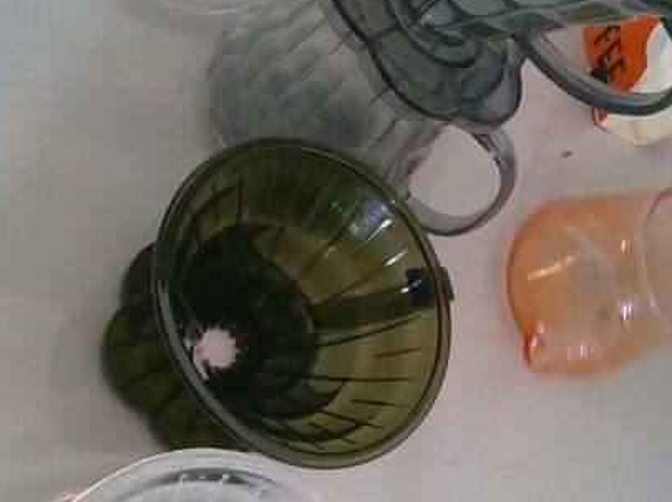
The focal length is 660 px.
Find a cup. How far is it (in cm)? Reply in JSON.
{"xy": [601, 289], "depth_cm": 30.9}
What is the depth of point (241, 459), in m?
0.177
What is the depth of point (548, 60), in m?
0.213
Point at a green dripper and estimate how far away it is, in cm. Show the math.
Pixel: (302, 305)
Edge pixels: (126, 277), (448, 324)
Span in the image = √((448 - 126)² + (324 - 277)²) = 325 px
Real span ≈ 12.2 cm
Depth = focal length × real span / span in the image = 660 × 12.2 / 325 = 24.8 cm
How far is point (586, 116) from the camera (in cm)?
45.2
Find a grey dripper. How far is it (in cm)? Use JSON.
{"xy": [352, 82], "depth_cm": 22.7}
